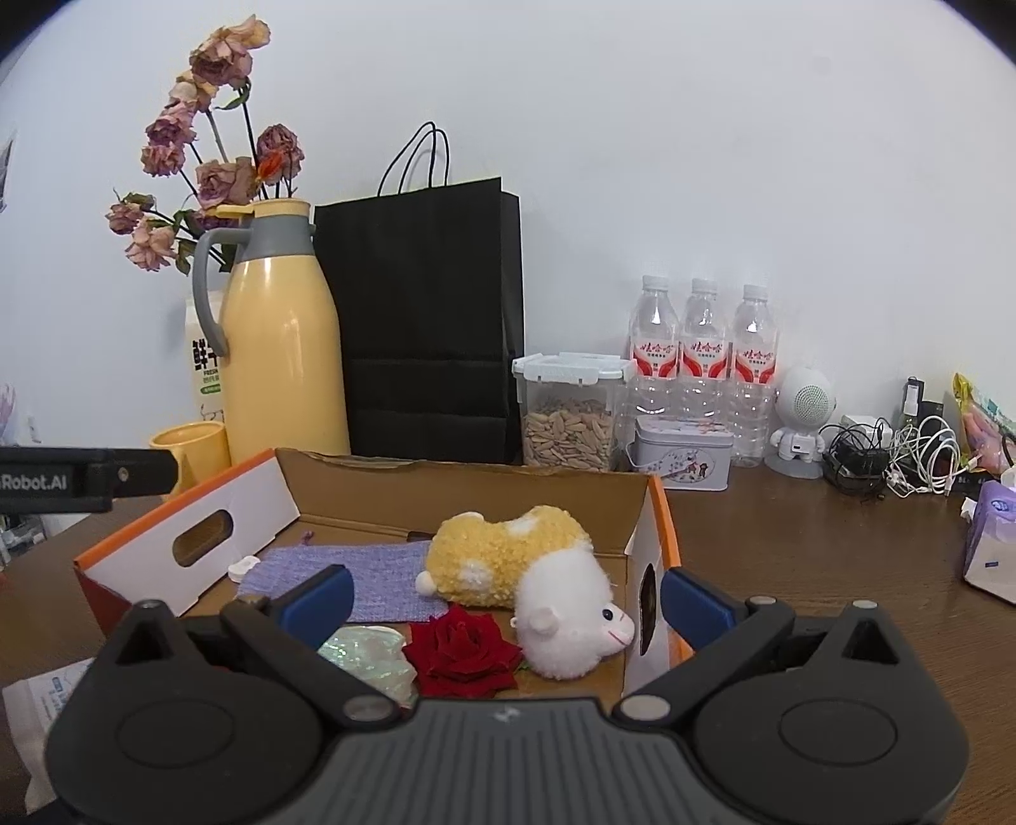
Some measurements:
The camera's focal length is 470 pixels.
[request] 5 cm wide hole, the box located at (689, 454) pass or not
[reply] No.
[request] Find the distance between the box located at (689, 454) and the white cap located at (651, 282).
[reply] 21.3 cm.
[request] Checking: how far is the box located at (689, 454) from my camera right now?
[reply] 47.1 cm.
